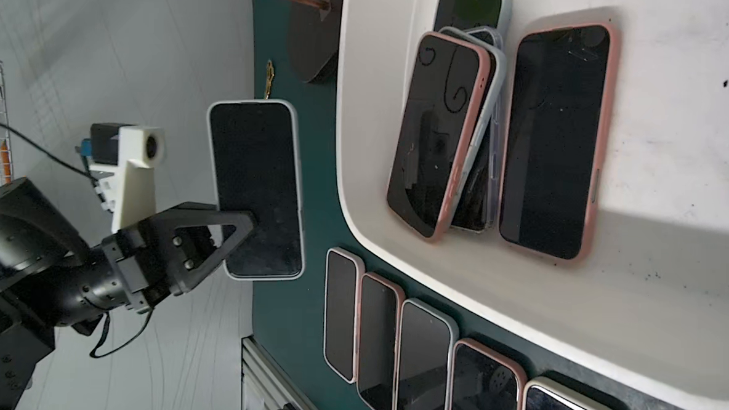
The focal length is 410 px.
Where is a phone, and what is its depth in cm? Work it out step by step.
Position in the image: (257, 189)
Edges: (216, 194), (300, 186)
Size in the image = sqrt((300 - 216)^2 + (194 - 186)^2) = 84 px
Actual size ≈ 7.0 cm
Depth = focal length * actual size / size in the image = 410 * 7.0 / 84 = 34.2 cm
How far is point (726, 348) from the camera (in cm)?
20.5
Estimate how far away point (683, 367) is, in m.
0.197
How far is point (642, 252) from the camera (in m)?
0.264
